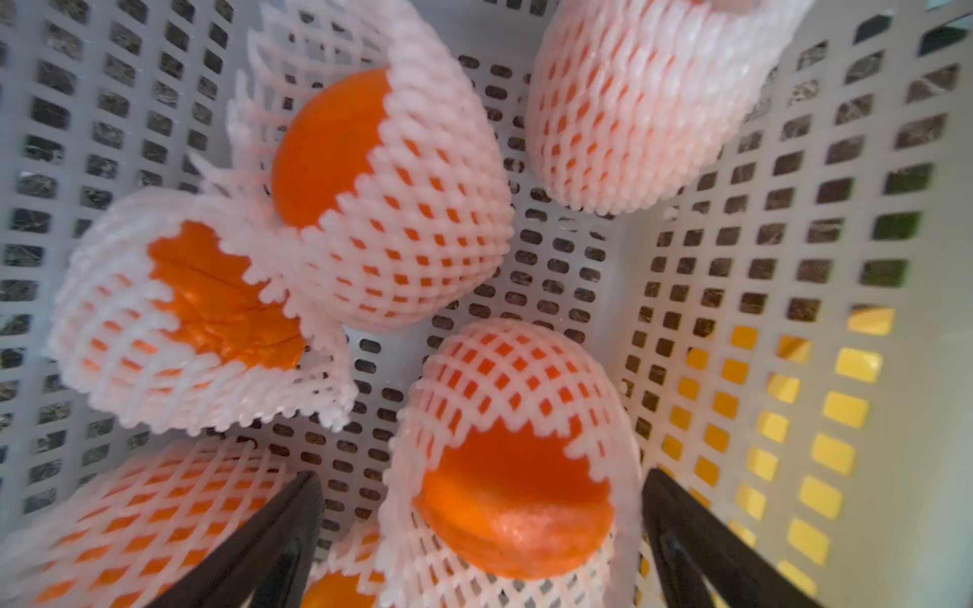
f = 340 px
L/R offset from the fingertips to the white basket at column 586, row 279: right: 0.052 metres
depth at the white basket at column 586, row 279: 0.164 metres
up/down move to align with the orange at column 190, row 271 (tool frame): up: 0.055 metres
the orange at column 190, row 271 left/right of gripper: left
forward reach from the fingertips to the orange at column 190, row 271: 0.016 metres
